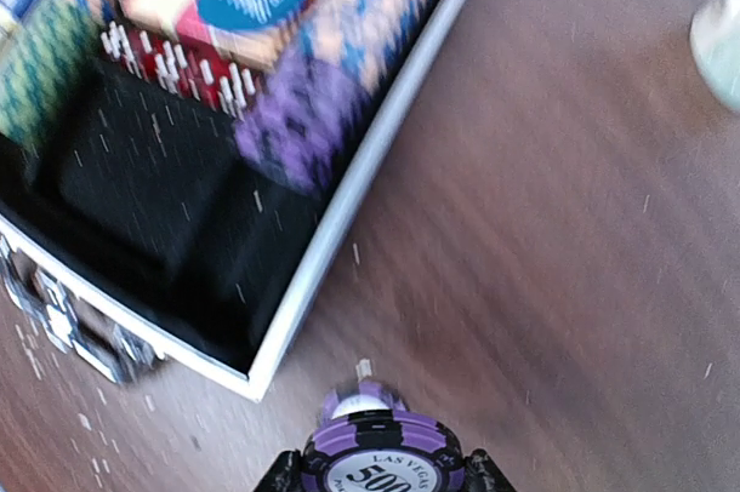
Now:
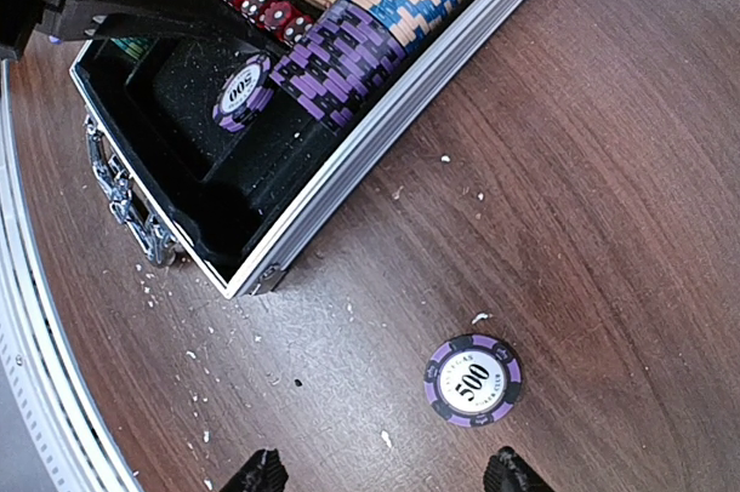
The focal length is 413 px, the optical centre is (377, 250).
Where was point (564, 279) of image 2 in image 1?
[441, 322]
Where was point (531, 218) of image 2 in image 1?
[406, 267]
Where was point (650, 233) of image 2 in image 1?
[522, 272]
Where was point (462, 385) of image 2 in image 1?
hidden
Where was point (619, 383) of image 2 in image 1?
[502, 411]
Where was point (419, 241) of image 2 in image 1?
hidden
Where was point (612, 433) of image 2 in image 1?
[501, 455]
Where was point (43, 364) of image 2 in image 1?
out of view
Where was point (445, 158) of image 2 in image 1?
hidden
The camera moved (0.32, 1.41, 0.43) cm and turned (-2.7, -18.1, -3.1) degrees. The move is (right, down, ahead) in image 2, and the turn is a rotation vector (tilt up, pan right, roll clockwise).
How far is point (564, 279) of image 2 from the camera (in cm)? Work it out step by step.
Same point in image 1: (441, 322)
Lens distortion: too large to triangulate
Depth by eye: about 15.2 cm
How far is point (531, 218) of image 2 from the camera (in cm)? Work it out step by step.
Same point in image 1: (406, 267)
Lens distortion: too large to triangulate
Depth by eye: about 15.7 cm
